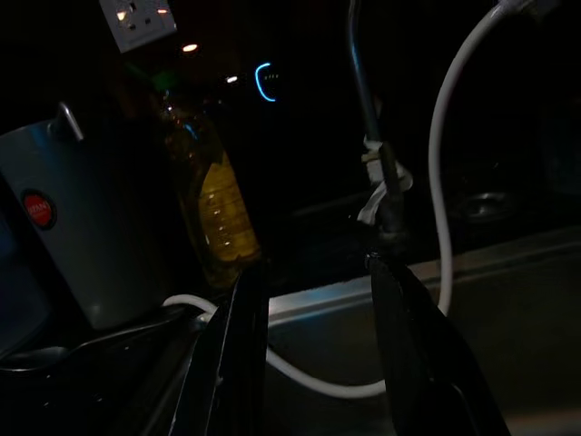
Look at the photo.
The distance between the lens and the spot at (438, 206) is 370 millimetres.
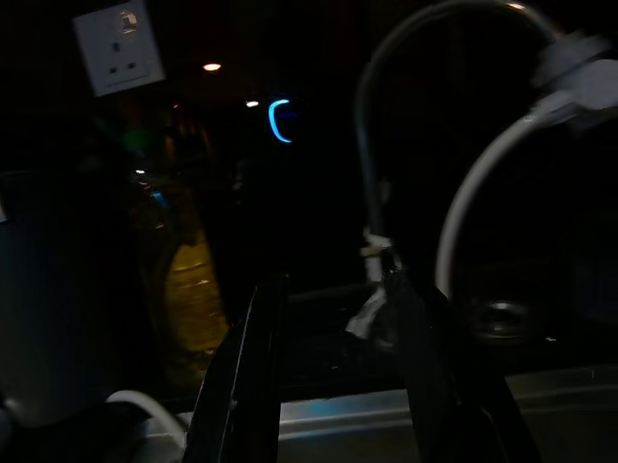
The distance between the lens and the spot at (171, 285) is 400 millimetres.
